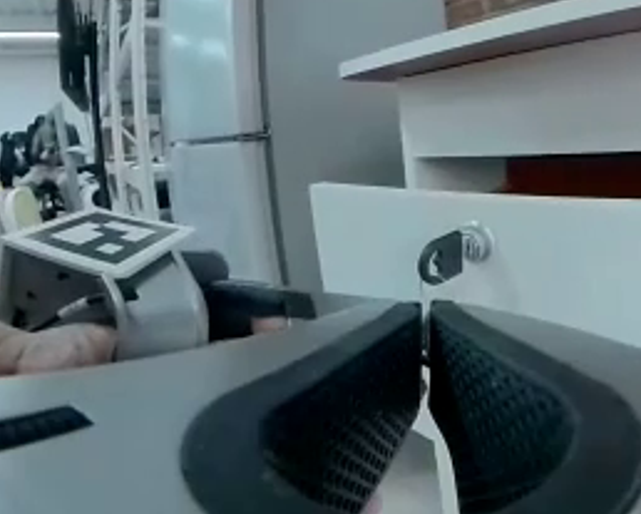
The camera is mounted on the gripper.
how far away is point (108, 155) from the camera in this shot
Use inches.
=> 92.5
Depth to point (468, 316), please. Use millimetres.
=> 103
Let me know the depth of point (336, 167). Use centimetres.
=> 63.2
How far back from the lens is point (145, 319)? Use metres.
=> 0.130
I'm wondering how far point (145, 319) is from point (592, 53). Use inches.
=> 10.5
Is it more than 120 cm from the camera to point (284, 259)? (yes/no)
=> no
